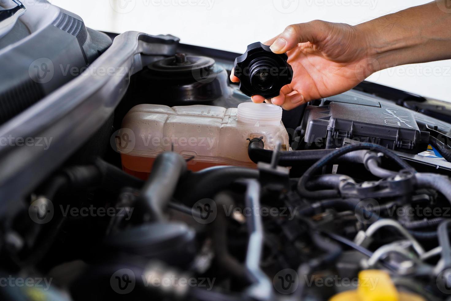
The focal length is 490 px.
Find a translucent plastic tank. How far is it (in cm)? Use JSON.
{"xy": [197, 135], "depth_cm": 67.7}
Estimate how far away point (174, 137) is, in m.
0.675
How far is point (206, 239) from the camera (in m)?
0.433
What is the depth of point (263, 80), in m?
0.713
